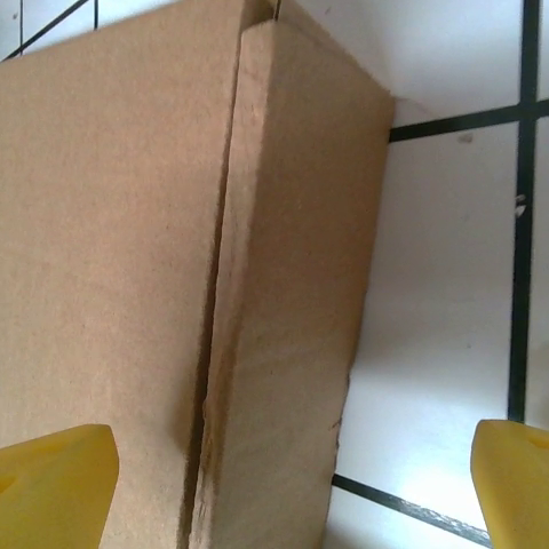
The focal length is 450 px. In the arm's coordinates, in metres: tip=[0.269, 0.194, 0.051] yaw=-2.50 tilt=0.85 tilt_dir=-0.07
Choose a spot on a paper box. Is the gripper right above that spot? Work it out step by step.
Paper box: pixel (88, 252)
Spot straight below the gripper: (389, 408)
Error right in the image ≈ -0.062 m
Error up in the image ≈ 0.044 m
Image right, in the arm's axes = (cos(yaw), sin(yaw)) = (cos(-2.50), sin(-2.50)) = (-0.801, -0.598)
Image up, in the arm's axes = (-sin(yaw), cos(yaw)) = (0.598, -0.801)
Move = error right × image right + error up × image up = -0.062 × (-0.801, -0.598) + 0.044 × (0.598, -0.801) = (0.076, 0.002) m
Goal = tip + move = (0.269, 0.194) + (0.076, 0.002) = (0.345, 0.196) m
Length of the move = √(0.076² + 0.002²) = 0.076 m
Lined up (within 0.02 m)? 0.076 ≥ 0.02, so no
